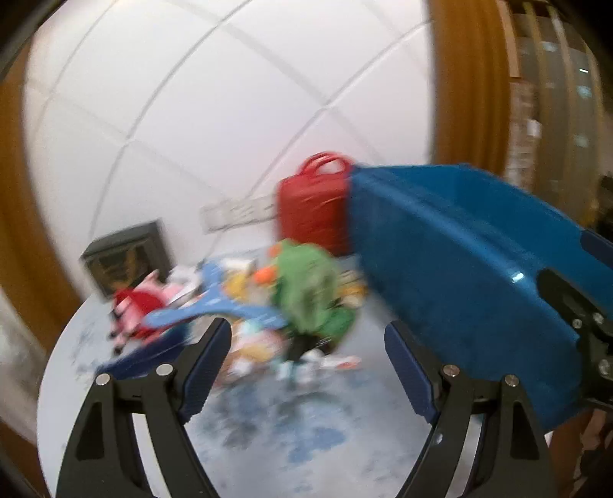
Between the desk @ x=267, y=433 and the spot at pixel x=297, y=350, the one lying at greater depth is the spot at pixel x=297, y=350.
The spot at pixel x=183, y=100 sits 42.9 centimetres from the camera.
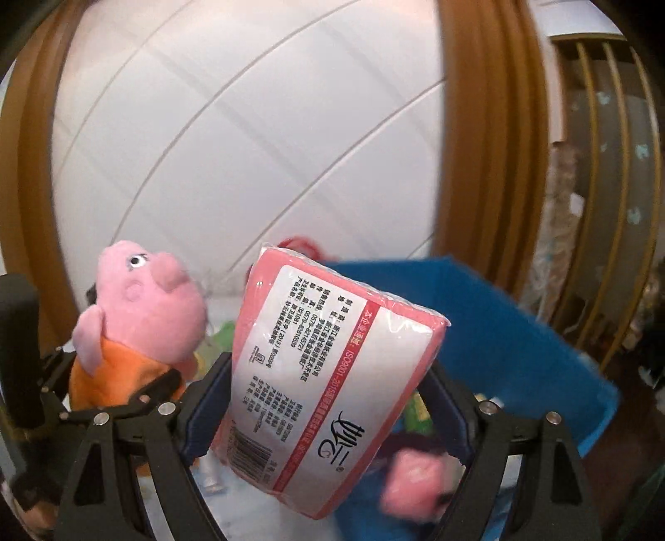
Between the pink-and-white wrapped tissue pack @ x=333, y=375 and the blue bin @ x=499, y=325, the one lying at greater depth is the blue bin.
The spot at pixel x=255, y=442 sits 9.2 centimetres from the camera.
